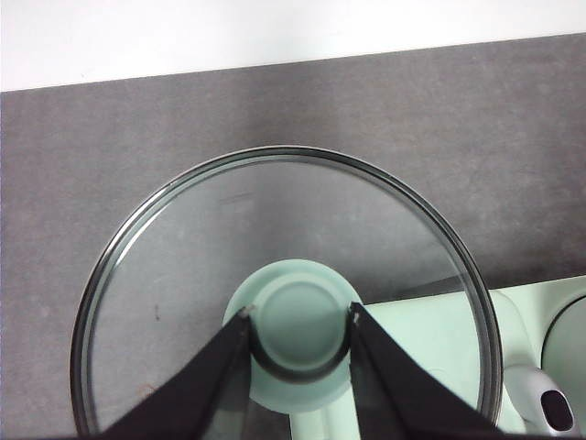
Estimate depth: the surface at x=16, y=356.
15.1 inches
Length of the straight line joining the surface at x=163, y=211 and the surface at x=222, y=171?
1.2 inches
Which lies at the greater depth: the surface at x=222, y=171 or the surface at x=103, y=47?
the surface at x=103, y=47
How far are the surface at x=16, y=356 and the surface at x=103, y=47 from each other?
12.8 inches
Camera-to-surface at x=43, y=22 range?
15.8 inches
Looking at this photo, what's the depth of the surface at x=163, y=211?
6.9 inches
Along the viewing direction, how far away is the surface at x=491, y=153?
18.7 inches
